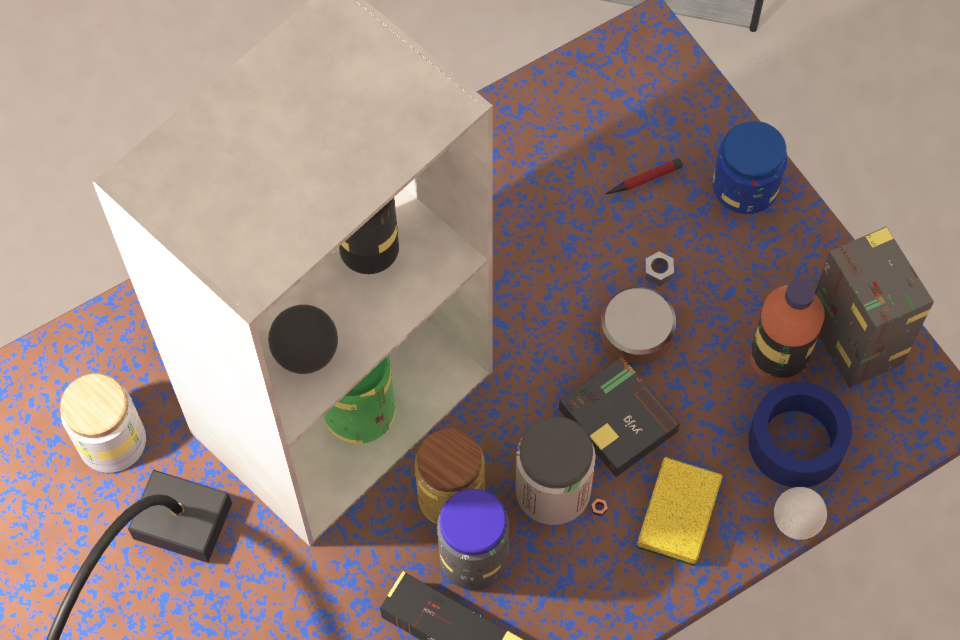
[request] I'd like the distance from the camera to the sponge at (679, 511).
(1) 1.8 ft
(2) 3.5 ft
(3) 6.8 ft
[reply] (3) 6.8 ft
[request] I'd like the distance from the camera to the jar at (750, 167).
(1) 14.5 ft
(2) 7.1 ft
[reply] (2) 7.1 ft
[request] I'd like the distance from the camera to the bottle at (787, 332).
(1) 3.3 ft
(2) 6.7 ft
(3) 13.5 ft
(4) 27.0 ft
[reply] (2) 6.7 ft
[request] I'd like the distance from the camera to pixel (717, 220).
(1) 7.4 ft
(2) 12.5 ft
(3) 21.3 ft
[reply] (1) 7.4 ft
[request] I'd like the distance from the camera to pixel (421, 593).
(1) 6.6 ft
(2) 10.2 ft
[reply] (1) 6.6 ft
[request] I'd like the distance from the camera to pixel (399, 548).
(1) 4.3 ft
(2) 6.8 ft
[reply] (2) 6.8 ft
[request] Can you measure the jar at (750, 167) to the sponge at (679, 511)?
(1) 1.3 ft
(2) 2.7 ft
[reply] (1) 1.3 ft
